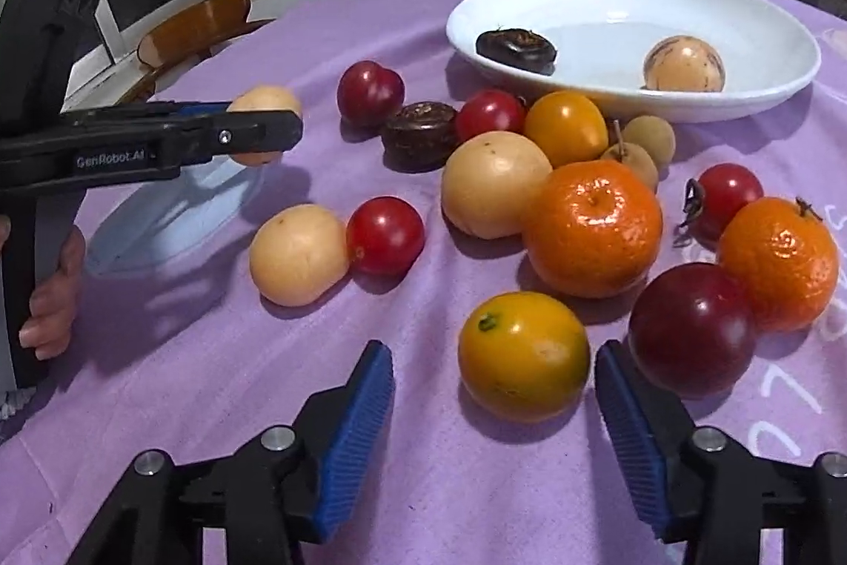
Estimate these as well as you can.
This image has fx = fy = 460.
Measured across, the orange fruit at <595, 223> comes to 4.6 cm.
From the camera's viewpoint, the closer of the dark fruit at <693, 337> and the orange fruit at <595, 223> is the dark fruit.
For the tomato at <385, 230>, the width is 3.1 cm.
